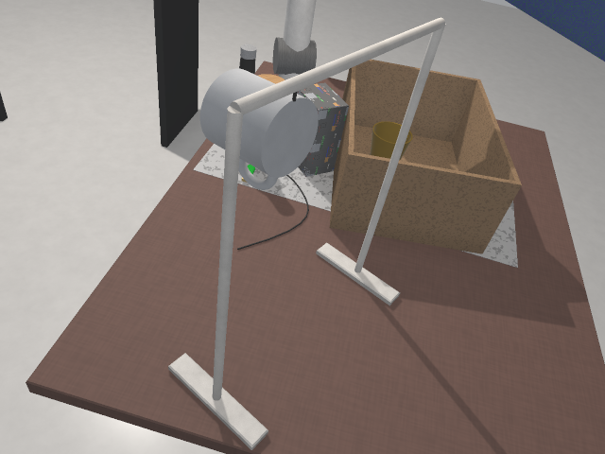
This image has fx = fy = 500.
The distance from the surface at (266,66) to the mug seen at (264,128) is 105.9 cm.
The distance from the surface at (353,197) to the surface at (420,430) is 40.1 cm.
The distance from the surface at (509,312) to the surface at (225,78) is 65.5 cm.
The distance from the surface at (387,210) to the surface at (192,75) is 180.3 cm.
